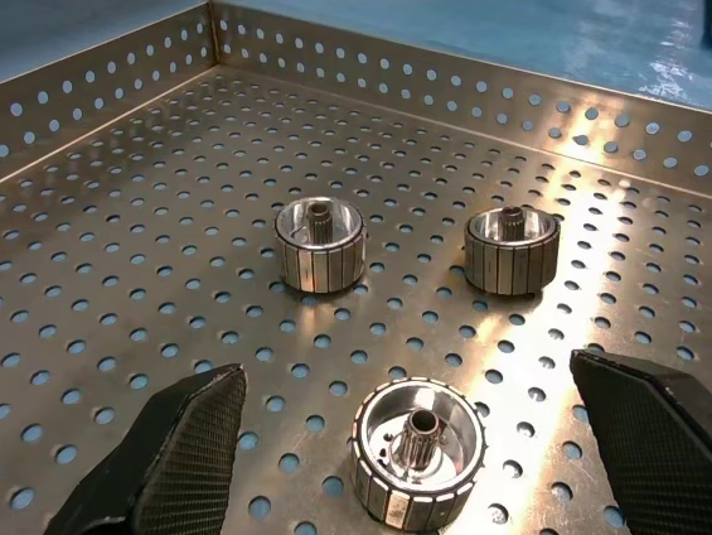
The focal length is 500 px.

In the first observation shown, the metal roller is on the right.
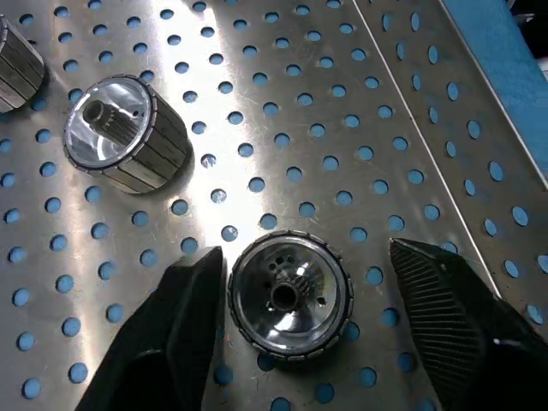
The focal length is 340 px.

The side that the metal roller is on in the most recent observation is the left.
